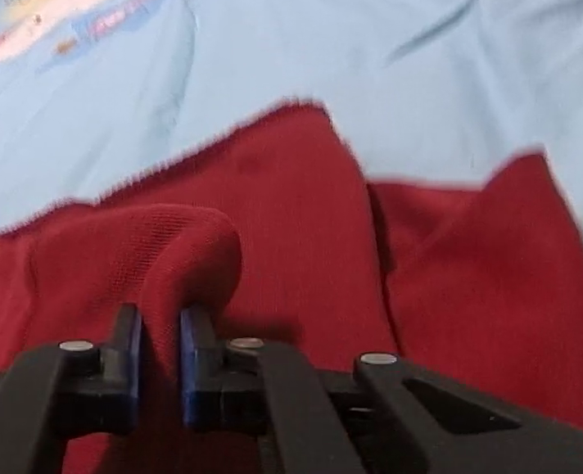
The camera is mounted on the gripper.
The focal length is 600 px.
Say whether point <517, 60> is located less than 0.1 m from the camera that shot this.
no
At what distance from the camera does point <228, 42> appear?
0.476 m
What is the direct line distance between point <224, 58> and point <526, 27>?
0.242 m
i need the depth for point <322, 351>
0.178 m
